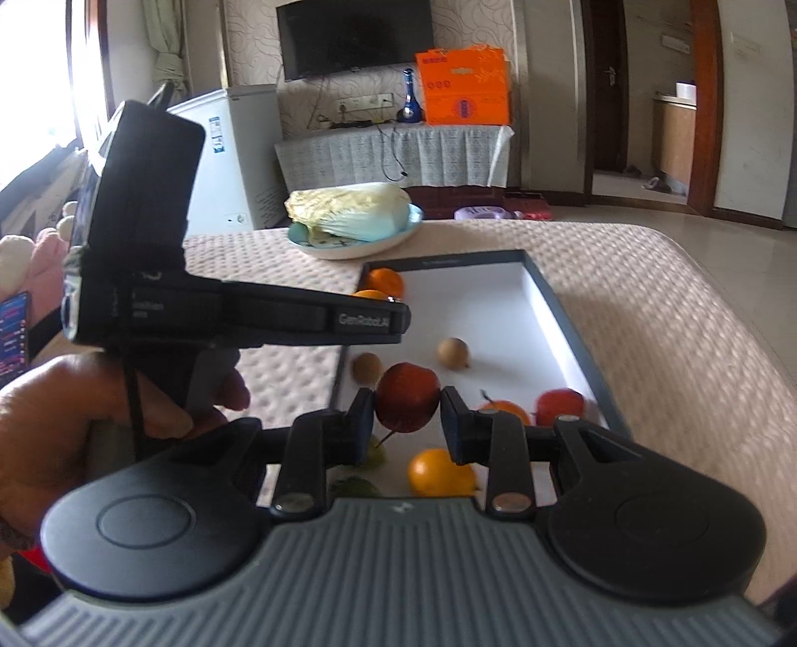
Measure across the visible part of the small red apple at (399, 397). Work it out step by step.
Real span ≈ 2.2 cm
Opposite edges: (376, 390), (436, 409)
Span in pixels = √((436 − 376)² + (409 − 390)²) = 63 px
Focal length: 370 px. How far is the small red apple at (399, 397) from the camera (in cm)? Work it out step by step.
Depth = focal length × real span / span in pixels = 370 × 2.2 / 63 = 12.9 cm
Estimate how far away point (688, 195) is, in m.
1.981
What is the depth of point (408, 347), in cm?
31.7
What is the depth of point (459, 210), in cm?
174.7
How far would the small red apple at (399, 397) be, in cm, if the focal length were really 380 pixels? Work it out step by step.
Depth = focal length × real span / span in pixels = 380 × 2.2 / 63 = 13.3 cm
